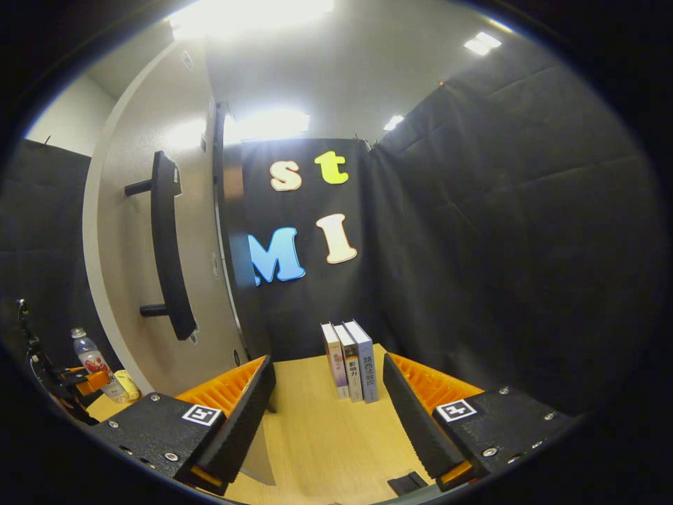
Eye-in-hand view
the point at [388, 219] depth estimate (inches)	48.3
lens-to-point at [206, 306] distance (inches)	11.6
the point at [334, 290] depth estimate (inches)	47.0
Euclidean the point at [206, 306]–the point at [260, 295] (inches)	33.9
